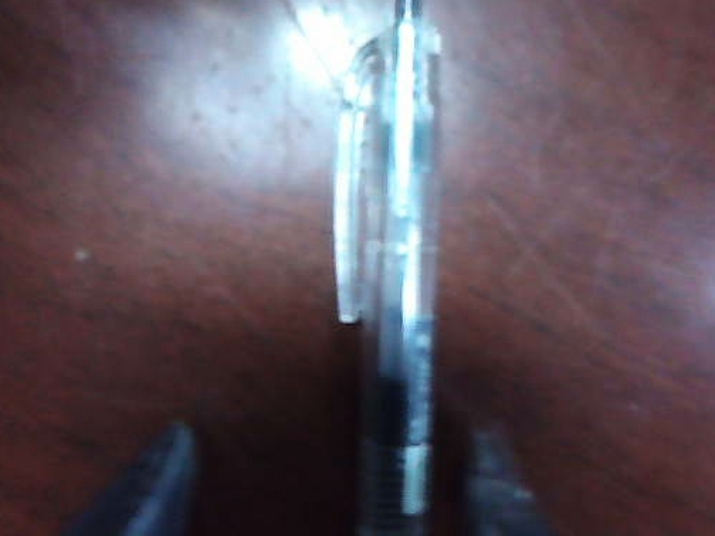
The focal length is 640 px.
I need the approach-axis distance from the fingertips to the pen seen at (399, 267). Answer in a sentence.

The forward offset of the pen seen at (399, 267) from the gripper's fingertips along the approach axis is 2 cm.

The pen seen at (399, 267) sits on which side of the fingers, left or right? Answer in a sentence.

Horizontally, the pen seen at (399, 267) is offset from the gripper to the right.

